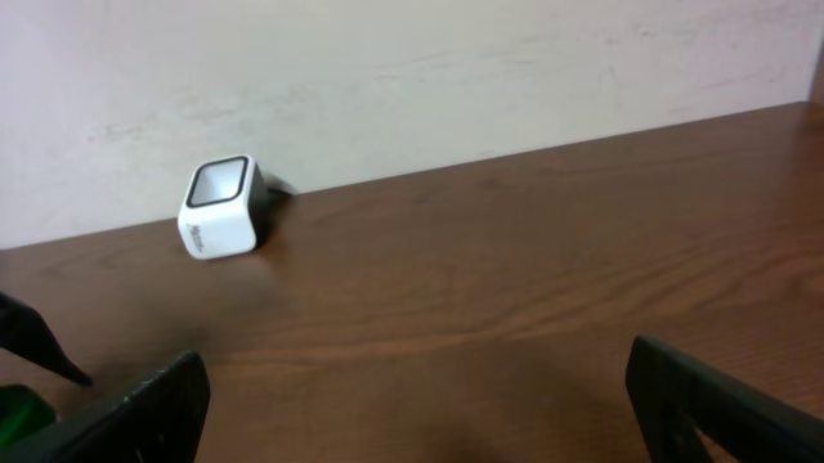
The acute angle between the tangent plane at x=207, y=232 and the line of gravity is 3°.
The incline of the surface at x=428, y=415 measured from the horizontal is 0°.
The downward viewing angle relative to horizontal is 31°.
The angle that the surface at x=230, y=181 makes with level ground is 20°.
